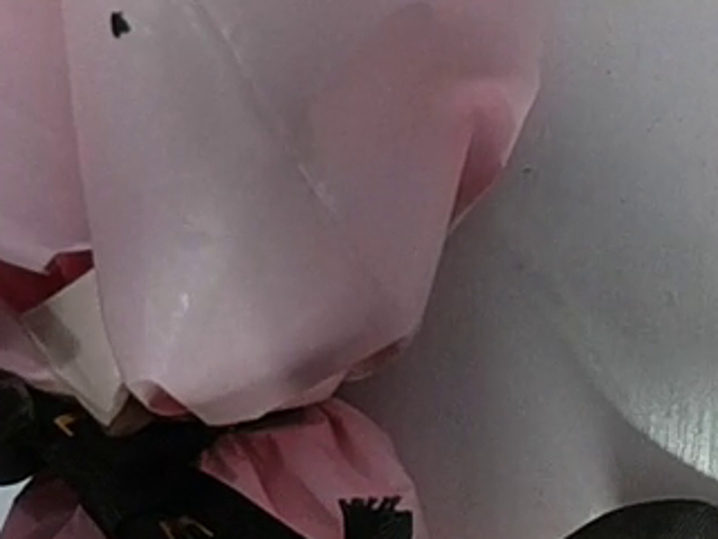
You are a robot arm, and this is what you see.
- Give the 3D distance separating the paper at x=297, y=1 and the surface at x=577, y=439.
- They're about 113 millimetres apart.
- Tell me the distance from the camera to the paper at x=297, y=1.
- It's about 85 millimetres away.
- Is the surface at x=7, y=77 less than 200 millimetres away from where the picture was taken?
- Yes
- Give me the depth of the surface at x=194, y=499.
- Approximately 119 millimetres.
